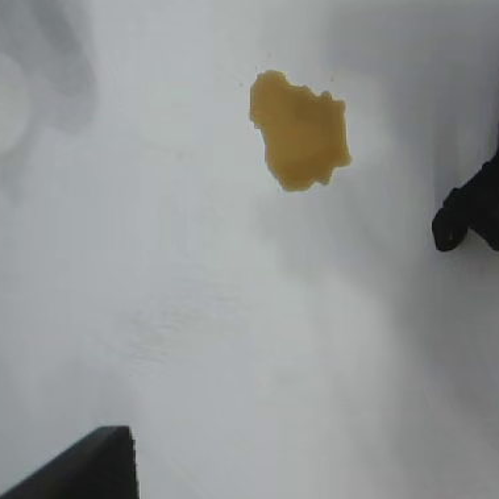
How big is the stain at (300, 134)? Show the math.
Actual size: about 5.4 cm
Opposite edges: (295, 85), (306, 189)
Size in pixels = sqrt((306 - 295)^2 + (189 - 85)^2) = 105 px
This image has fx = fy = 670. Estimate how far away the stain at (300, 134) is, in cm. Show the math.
Depth = focal length * actual size / size in pixels = 670 * 5.4 / 105 = 34.5 cm
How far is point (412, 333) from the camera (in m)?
0.327
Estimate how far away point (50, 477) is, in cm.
9.8
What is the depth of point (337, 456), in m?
0.362
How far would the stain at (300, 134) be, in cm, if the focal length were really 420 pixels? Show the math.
Depth = focal length * actual size / size in pixels = 420 * 5.4 / 105 = 21.6 cm
